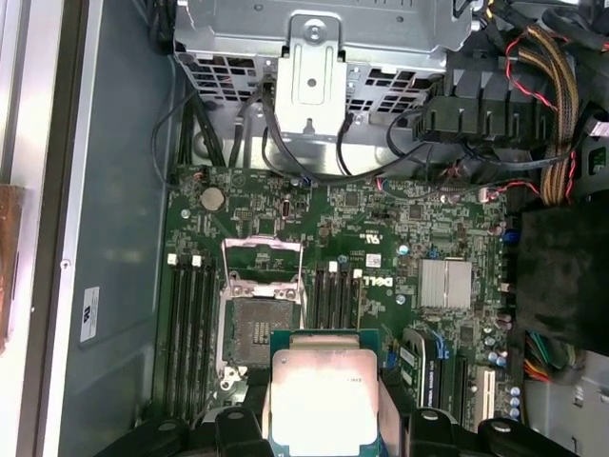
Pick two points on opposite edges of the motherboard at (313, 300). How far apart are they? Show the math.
Actual size ≈ 30.2 cm
Opposite edges: (160, 291), (501, 312)
Apparent size = √((501 − 160)² + (312 − 291)²) = 342 px
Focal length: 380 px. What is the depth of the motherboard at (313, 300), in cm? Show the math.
Depth = focal length × actual size ÷ apparent size = 380 × 30.2 ÷ 342 = 33.6 cm
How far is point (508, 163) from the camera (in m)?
0.261
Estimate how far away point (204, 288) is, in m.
0.328
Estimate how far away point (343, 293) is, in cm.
32.8
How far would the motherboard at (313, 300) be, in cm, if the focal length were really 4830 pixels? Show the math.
Depth = focal length × actual size ÷ apparent size = 4830 × 30.2 ÷ 342 = 426.5 cm
